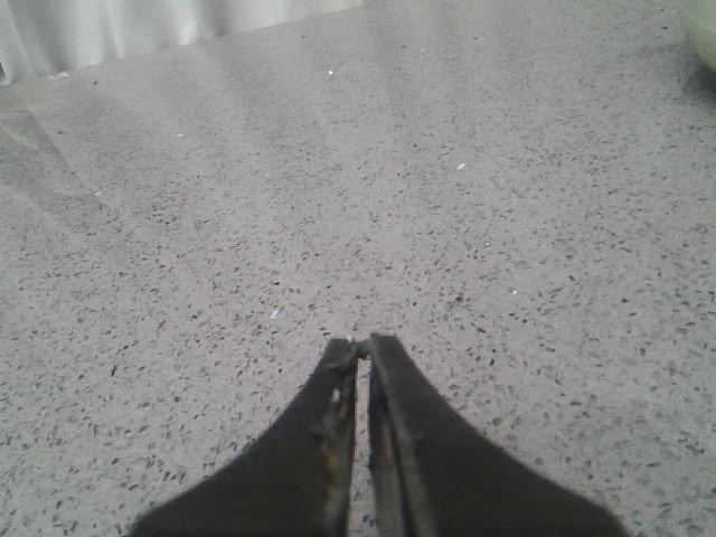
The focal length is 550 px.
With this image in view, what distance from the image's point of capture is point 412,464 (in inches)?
2.61

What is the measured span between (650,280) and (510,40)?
0.283m

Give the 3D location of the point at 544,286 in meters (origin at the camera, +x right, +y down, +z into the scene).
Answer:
(0.065, 0.014, 0.193)

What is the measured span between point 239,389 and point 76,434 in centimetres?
5.5

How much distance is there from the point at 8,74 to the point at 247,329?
63.0 cm

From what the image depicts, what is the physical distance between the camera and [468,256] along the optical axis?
21.5 cm

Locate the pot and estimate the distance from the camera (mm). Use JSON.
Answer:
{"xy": [705, 34], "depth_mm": 242}

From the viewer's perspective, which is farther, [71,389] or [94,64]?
[94,64]

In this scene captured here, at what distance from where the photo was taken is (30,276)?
278 millimetres

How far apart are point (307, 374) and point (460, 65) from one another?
286 mm

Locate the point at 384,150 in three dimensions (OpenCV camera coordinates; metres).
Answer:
(0.014, -0.054, 0.308)

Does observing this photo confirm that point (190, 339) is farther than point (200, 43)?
No

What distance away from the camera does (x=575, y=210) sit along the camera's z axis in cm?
22.4

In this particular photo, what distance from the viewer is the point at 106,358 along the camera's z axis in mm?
213

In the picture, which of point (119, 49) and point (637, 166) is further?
point (119, 49)

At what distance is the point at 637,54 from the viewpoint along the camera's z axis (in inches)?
13.41

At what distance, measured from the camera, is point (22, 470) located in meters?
0.176

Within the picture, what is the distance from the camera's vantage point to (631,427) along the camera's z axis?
5.67 inches
